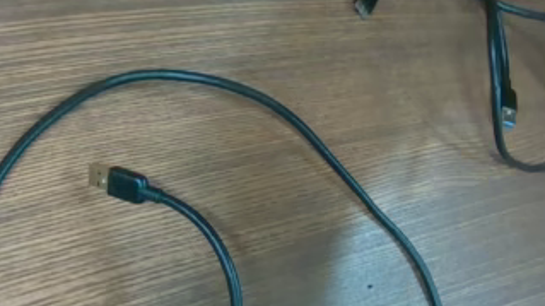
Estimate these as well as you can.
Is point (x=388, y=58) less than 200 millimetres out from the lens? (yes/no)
No.
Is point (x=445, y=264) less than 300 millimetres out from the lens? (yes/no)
No.
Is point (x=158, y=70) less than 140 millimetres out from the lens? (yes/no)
No.
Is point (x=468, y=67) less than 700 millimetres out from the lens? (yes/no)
Yes.
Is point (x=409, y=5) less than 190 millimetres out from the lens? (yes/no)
No.
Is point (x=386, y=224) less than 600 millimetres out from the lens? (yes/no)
Yes.
